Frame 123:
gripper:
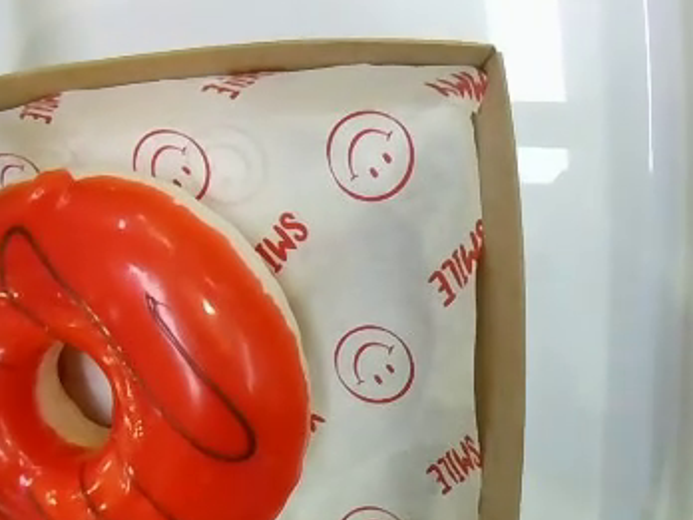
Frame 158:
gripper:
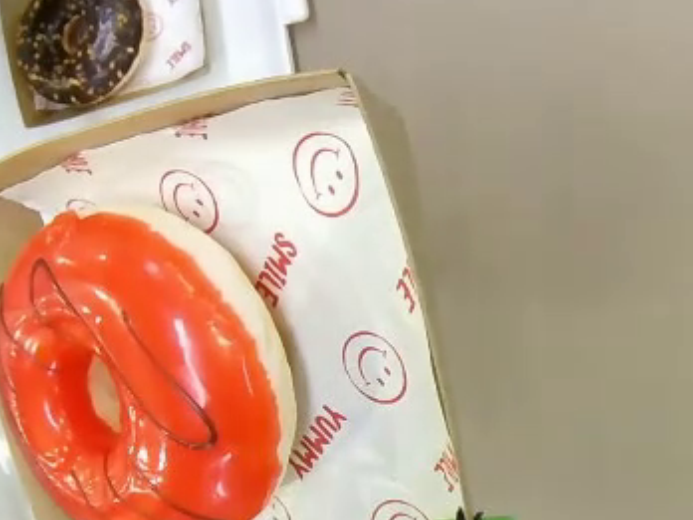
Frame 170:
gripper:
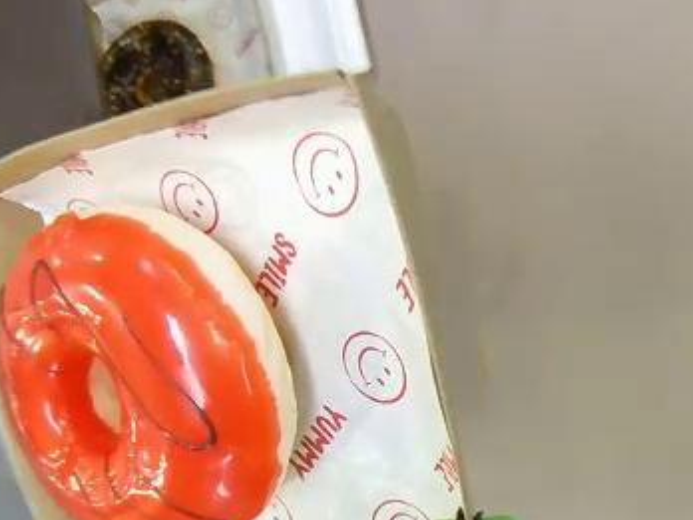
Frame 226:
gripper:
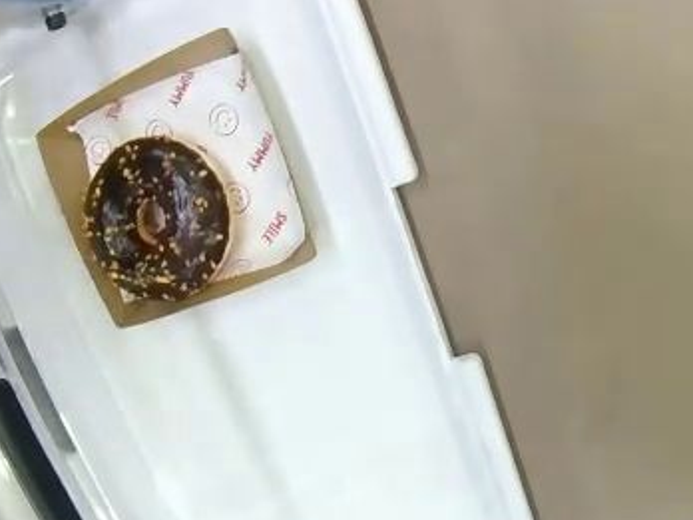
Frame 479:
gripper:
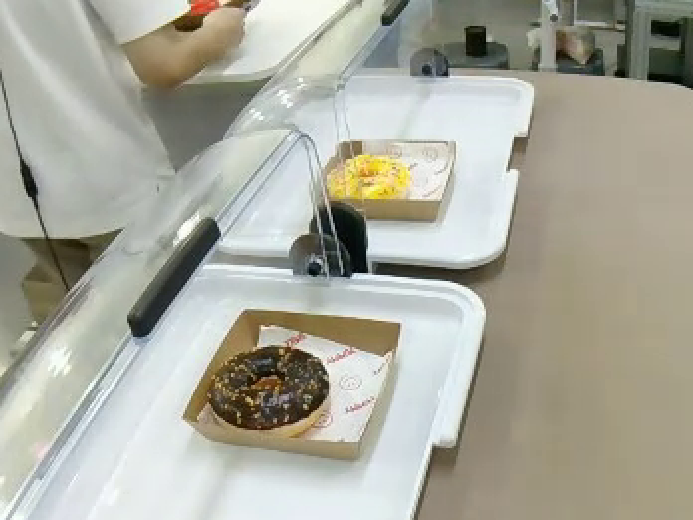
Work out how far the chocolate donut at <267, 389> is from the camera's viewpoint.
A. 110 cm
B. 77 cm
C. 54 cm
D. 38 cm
C
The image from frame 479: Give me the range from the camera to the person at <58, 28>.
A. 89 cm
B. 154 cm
A
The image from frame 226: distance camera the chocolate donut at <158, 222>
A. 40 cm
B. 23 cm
A
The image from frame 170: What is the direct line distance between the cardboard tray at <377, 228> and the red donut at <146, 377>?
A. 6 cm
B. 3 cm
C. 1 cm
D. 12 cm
A
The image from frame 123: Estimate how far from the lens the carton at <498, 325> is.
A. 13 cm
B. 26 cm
A
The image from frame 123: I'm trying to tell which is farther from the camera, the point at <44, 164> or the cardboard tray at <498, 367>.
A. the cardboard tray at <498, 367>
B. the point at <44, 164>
B
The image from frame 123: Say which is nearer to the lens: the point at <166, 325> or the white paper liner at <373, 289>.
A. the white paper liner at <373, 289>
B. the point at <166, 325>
B
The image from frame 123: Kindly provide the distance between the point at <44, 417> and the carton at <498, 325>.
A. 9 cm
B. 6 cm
A
